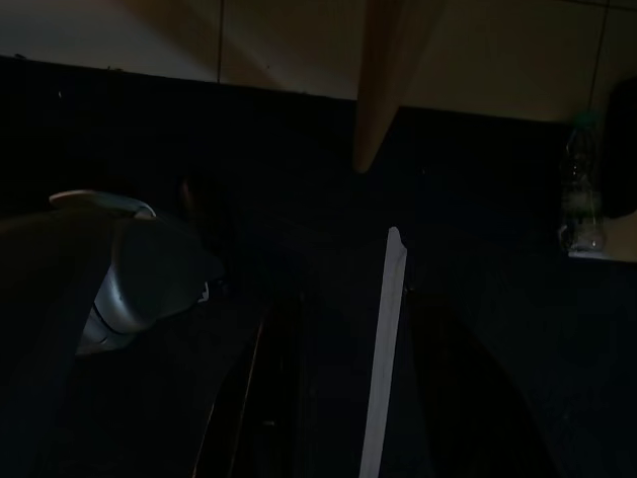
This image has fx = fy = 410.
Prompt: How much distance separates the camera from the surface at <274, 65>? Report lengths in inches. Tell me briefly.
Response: The surface at <274, 65> lies at roughly 23.3 inches from the camera.

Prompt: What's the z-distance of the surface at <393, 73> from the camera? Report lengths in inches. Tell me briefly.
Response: Measured from the camera, the surface at <393, 73> is 10.8 inches away.

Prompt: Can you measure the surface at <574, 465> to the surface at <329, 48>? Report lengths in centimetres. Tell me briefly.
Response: Going straight from the surface at <574, 465> to the surface at <329, 48> covers 81.5 centimetres.

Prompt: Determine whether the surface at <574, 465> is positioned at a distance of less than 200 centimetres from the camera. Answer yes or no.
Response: yes

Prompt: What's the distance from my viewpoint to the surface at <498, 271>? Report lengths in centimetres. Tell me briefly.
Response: Relative to the camera, the surface at <498, 271> sits at a depth of 65.7 centimetres.

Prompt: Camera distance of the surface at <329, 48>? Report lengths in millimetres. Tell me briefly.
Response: The surface at <329, 48> appears at a camera distance of 597 millimetres.

